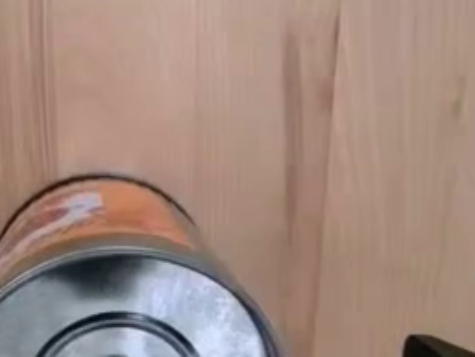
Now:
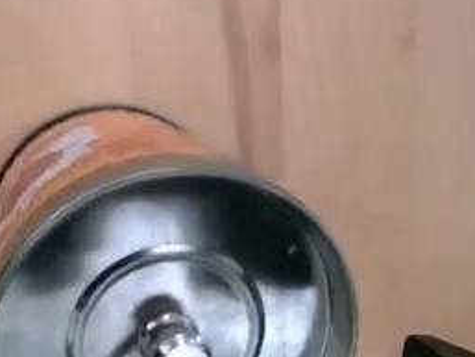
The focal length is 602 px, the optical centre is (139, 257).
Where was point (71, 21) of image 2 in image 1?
[145, 61]
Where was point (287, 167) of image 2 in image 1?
[330, 215]
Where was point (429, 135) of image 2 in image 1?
[470, 200]
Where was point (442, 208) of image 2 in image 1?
out of view
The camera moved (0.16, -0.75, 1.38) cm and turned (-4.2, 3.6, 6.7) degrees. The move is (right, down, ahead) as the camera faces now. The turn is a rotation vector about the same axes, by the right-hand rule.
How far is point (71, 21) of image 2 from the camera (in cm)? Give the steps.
Same point in image 1: (145, 61)
Lens distortion: small
Without the rotation = (145, 61) rotated by (4.2, -3.6, -6.7) degrees = (81, 13)
Parallax in x = 81 - 71 = 10 px
Pixels from centre = 81 - 139 = -58 px
Depth = (focal length * move right - pixels from centre * move ahead) / parallax = (602 * 0.16 - (-58) * 1.38) / 10 = (96.32 - (-80.04)) / 10 = 176.36 / 10 = 17.6 cm
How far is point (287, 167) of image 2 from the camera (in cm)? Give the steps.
Same point in image 1: (330, 215)
Lens distortion: small
Without the rotation = (330, 215) rotated by (4.2, -3.6, -6.7) degrees = (282, 152)
Parallax in y = 152 - 167 = -15 px
Pixels from centre = 152 - 257 = -105 px
Depth = (focal length * move down - pixels from centre * move ahead) / parallax = (602 * (-0.75) - (-105) * 1.38) / (-15) = (-451.5 - (-144.9)) / (-15) = -306.6 / (-15) = 20.4 cm
